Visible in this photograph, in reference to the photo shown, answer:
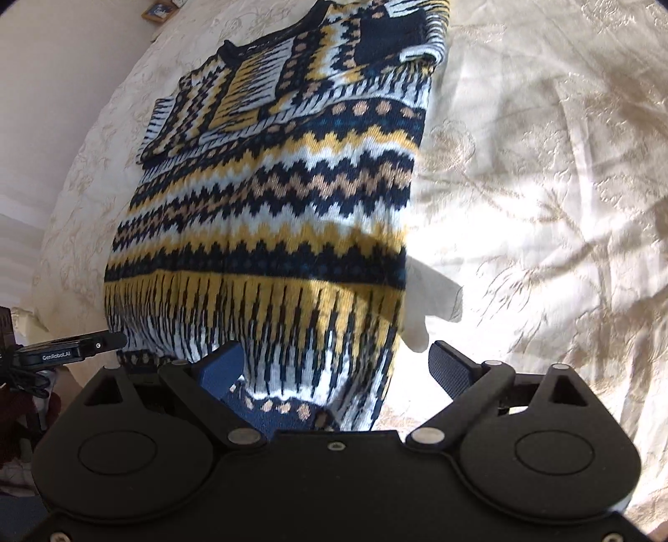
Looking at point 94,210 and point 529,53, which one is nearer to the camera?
point 529,53

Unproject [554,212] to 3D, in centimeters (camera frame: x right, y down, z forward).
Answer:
(10.4, -3.1, 12.2)

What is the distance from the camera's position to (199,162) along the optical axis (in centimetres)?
26.9

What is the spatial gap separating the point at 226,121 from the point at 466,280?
0.270 meters

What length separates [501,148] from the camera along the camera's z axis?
5.70 inches

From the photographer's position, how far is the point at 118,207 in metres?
0.366

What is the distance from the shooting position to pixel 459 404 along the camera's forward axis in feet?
0.221

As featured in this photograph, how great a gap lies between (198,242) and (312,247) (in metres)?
0.105

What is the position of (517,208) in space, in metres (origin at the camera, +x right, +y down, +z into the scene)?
(0.088, -0.033, 0.133)

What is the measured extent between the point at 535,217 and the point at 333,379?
14.2 cm

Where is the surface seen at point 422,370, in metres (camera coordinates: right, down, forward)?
(0.043, 0.048, 0.149)

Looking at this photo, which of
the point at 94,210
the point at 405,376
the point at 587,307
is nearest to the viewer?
the point at 587,307

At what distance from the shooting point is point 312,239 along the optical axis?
0.607 ft

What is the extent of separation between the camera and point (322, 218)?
18.4 centimetres

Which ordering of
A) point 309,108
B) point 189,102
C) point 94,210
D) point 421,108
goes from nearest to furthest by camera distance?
point 421,108 < point 309,108 < point 189,102 < point 94,210

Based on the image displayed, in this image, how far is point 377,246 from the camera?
0.162 m

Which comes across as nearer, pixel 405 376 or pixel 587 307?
pixel 587 307

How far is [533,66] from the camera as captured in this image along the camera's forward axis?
151mm

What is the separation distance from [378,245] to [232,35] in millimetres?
474

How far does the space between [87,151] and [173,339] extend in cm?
66.4

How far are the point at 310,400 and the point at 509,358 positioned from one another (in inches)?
4.82

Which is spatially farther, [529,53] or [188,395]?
[529,53]

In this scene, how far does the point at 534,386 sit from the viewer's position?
0.074 metres
